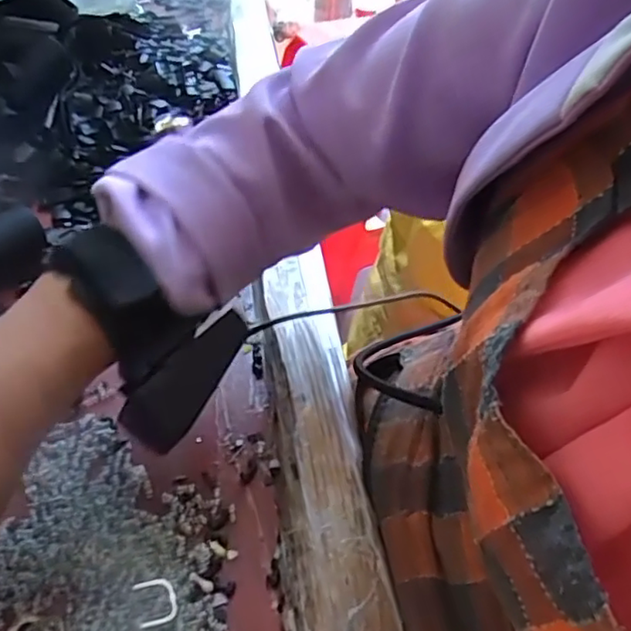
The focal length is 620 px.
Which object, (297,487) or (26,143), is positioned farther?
(26,143)

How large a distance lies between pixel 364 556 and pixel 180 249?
157mm

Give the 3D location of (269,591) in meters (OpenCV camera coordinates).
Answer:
(-0.021, 0.122, 0.276)

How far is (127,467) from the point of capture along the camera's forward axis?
1.003 feet

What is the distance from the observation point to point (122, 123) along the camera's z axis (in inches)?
19.55

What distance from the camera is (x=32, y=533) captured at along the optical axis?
0.275 m

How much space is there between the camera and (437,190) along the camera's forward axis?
0.280 metres

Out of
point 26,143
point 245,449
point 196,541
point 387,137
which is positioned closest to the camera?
point 387,137

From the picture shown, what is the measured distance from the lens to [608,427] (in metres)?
0.145

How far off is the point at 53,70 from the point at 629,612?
0.535m

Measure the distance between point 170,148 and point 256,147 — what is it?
0.136 ft

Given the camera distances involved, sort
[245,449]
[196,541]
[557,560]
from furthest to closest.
[245,449]
[196,541]
[557,560]

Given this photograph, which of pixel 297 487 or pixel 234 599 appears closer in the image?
pixel 234 599

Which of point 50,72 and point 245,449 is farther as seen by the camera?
point 50,72

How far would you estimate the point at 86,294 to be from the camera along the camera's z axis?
0.787ft

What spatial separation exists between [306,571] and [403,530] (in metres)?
0.047

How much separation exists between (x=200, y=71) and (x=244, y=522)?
17.95 inches

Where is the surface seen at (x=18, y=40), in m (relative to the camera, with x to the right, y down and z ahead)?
(-0.250, -0.232, 0.507)

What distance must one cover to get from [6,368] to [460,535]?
18.1 cm

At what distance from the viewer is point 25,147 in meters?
0.467

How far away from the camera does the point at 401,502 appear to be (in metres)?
0.269

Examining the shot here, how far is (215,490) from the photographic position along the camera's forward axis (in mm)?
304

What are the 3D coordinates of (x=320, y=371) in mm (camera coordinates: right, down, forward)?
(3, 31, 347)
